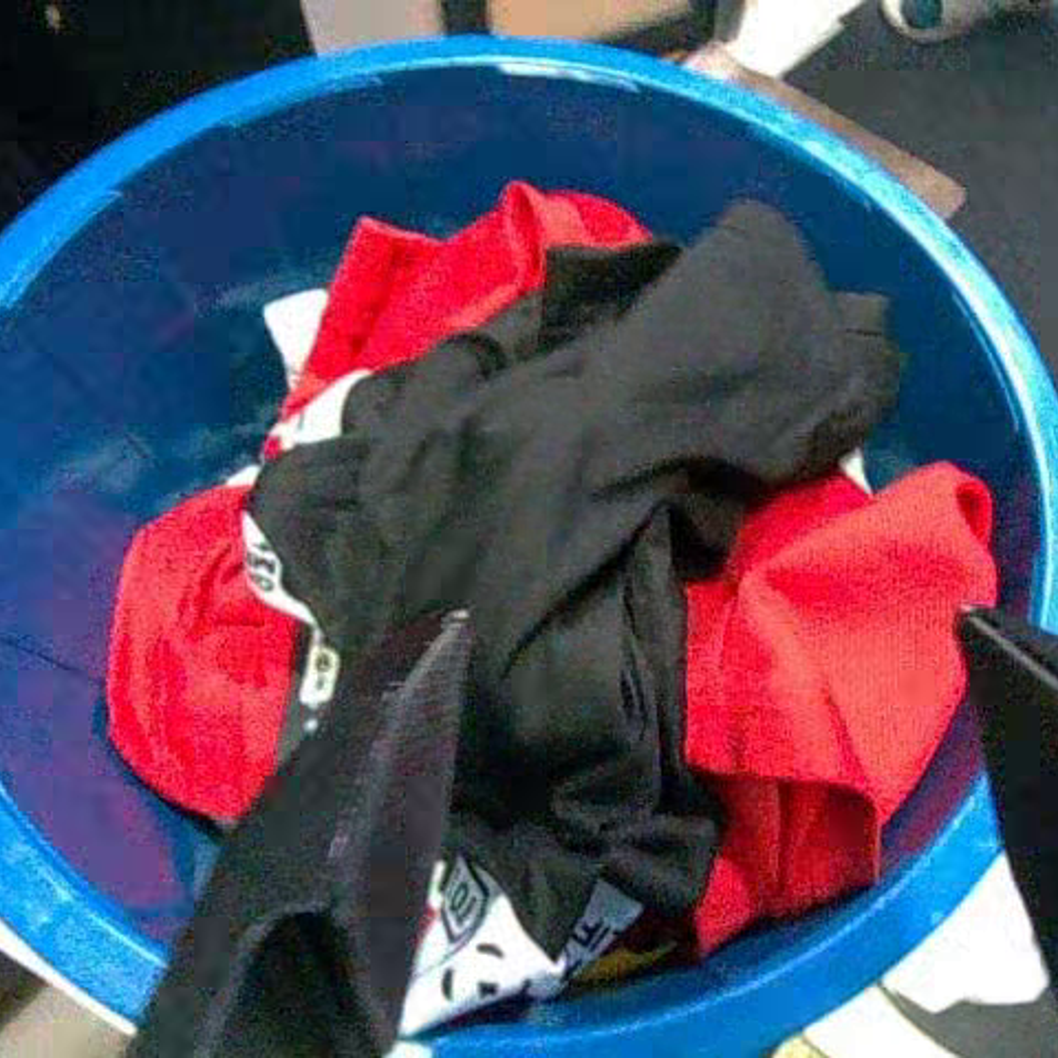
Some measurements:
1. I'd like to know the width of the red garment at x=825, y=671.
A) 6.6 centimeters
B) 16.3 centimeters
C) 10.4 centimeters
A) 6.6 centimeters
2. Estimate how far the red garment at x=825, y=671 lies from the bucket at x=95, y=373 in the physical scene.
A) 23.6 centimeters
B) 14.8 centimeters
A) 23.6 centimeters
